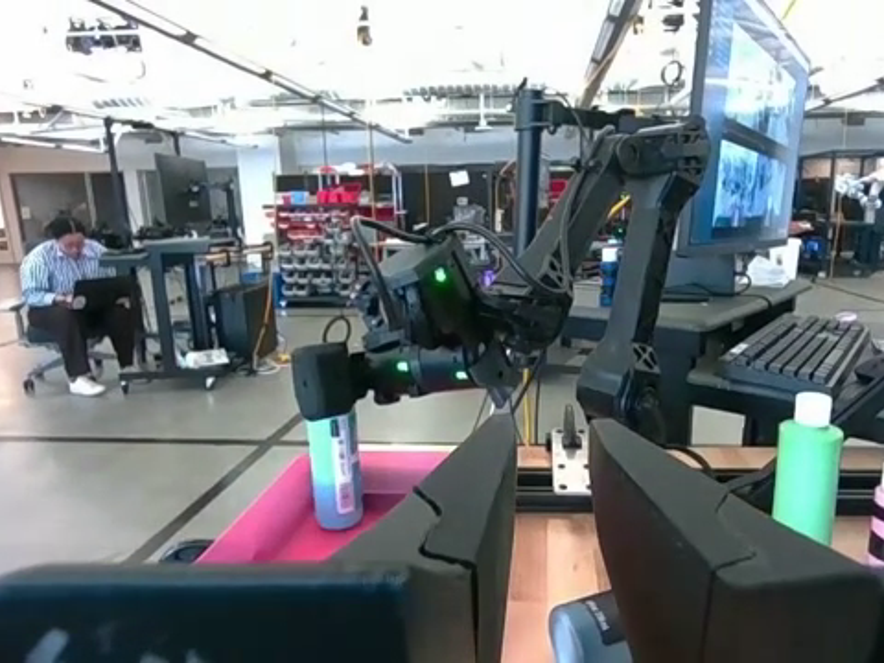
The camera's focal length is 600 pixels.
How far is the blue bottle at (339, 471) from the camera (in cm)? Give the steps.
True span ~ 4.7 cm
Endpoints: (313, 474), (360, 469)
Apparent span = sqrt((360 - 313)**2 + (474 - 469)**2) = 47 px
Distance from the camera = focal length * true span / apparent span = 600 * 4.7 / 47 = 60.0 cm
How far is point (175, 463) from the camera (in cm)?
271.7
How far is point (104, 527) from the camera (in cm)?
220.2
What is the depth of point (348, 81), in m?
5.000
